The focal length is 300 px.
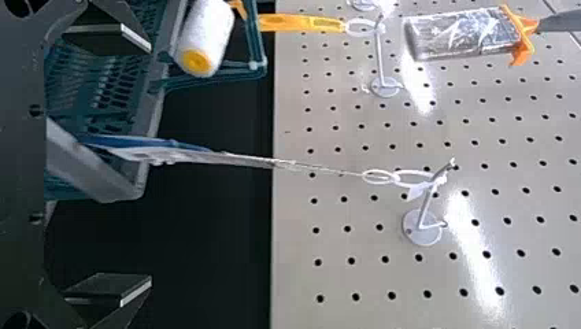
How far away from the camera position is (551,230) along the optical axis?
261 mm

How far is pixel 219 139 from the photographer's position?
1.186ft

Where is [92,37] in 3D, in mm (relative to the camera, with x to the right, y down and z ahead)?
(-85, -53, 124)

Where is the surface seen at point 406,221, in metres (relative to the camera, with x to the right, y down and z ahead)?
(0.101, 0.053, 0.270)

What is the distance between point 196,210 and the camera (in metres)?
0.317

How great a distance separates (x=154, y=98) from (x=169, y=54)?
0.063 metres

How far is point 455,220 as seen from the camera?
0.270m

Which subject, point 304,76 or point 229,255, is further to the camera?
point 304,76

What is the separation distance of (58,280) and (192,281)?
136 mm

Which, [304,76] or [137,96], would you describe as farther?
[304,76]

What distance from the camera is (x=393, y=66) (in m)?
0.380

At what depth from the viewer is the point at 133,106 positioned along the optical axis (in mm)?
302

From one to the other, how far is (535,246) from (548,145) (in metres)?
0.118

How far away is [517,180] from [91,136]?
363mm

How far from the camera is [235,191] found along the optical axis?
1.069 ft

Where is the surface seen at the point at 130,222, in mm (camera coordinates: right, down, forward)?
(-175, 64, 315)

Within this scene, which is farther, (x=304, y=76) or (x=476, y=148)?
(x=304, y=76)

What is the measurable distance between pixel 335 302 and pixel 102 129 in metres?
0.273

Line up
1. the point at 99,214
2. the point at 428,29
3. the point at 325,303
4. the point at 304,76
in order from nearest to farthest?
the point at 325,303 < the point at 428,29 < the point at 99,214 < the point at 304,76

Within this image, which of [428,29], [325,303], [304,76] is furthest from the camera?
[304,76]

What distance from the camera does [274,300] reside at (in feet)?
0.801

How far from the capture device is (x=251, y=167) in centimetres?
34.0
